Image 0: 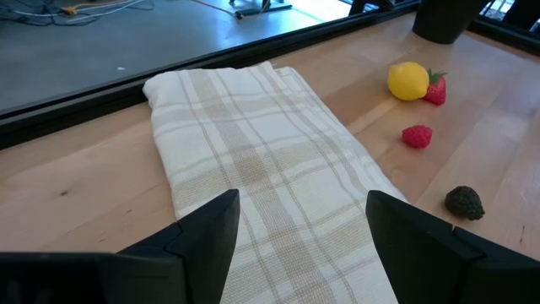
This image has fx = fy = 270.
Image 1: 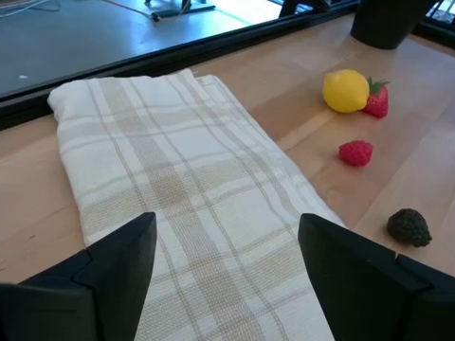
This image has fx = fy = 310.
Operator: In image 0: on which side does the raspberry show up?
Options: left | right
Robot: right
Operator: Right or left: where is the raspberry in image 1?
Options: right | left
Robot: right
